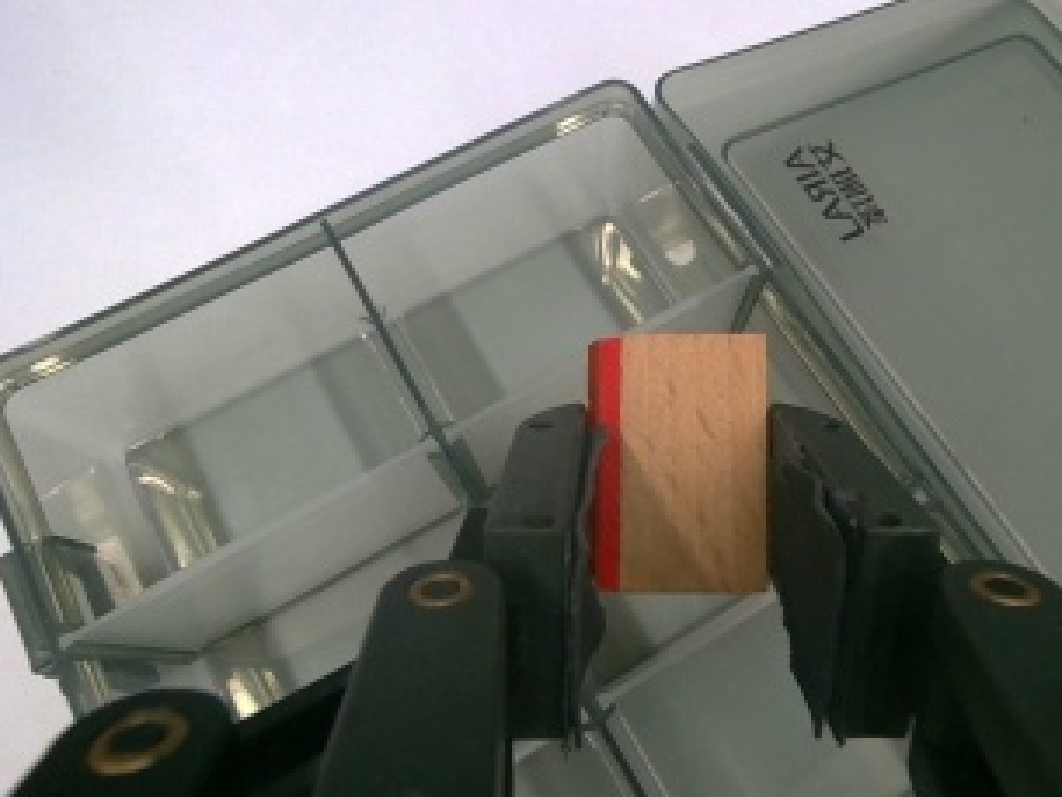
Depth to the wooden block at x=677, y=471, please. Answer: 9.1 cm.
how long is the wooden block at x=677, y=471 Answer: 3.2 cm.
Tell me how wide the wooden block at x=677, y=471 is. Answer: 2.1 cm.
